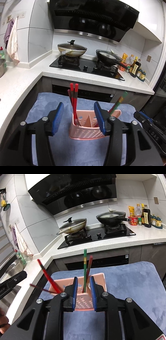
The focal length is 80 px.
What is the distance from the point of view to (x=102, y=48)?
1.024 meters

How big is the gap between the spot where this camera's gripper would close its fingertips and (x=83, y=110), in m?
0.137

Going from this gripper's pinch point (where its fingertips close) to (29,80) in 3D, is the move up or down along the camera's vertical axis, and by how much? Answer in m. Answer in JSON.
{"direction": "up", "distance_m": 0.048}

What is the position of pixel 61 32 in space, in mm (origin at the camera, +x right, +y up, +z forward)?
(-267, 674, 851)

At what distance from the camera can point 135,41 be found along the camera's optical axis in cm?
92.5

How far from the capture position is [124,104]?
52.6 centimetres

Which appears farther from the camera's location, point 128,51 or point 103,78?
point 128,51

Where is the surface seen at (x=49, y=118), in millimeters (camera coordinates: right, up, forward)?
(-38, -42, 80)

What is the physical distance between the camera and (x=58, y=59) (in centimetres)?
75.8

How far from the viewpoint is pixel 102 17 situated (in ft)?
1.942

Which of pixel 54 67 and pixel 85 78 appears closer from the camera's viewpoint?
pixel 85 78

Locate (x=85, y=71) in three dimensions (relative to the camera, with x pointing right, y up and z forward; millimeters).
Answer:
(26, 102, 703)

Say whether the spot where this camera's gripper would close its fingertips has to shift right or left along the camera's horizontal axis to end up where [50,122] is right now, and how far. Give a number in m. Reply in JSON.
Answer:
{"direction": "left", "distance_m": 0.027}

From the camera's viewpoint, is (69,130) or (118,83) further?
(118,83)

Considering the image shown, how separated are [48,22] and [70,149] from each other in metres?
1.083

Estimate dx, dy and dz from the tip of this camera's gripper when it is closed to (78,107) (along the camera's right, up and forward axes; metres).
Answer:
(-0.015, -0.104, 0.298)

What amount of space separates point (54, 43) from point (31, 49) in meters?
0.542

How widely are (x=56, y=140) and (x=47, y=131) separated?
0.280 metres

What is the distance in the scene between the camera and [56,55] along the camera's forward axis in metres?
0.972

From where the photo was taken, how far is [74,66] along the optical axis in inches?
29.63

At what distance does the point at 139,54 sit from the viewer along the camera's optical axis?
1.028 m

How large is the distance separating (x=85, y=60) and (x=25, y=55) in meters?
0.721

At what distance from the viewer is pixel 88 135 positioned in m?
0.250

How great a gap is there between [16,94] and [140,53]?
1.639 meters

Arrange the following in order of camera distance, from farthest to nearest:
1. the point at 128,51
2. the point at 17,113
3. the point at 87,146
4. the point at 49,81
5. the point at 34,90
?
the point at 128,51
the point at 49,81
the point at 34,90
the point at 17,113
the point at 87,146

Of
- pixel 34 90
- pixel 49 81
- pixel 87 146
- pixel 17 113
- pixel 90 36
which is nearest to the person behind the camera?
pixel 87 146

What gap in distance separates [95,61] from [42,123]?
1089mm
